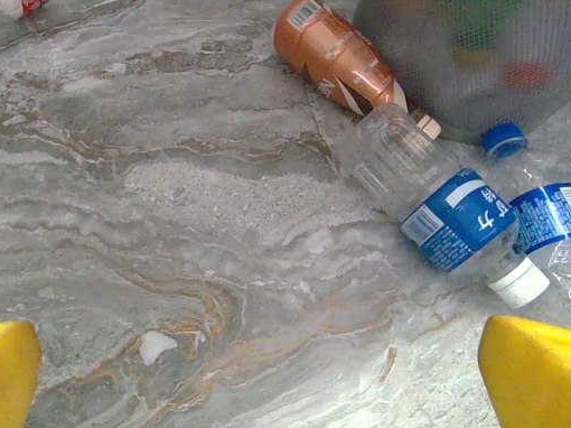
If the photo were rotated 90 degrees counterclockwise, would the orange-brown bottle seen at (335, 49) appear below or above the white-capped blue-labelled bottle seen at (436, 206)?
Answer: below
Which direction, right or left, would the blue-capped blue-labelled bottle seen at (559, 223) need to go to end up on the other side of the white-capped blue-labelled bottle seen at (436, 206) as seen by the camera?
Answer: left
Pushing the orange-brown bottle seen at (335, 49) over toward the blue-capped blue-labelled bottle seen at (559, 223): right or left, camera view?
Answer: right
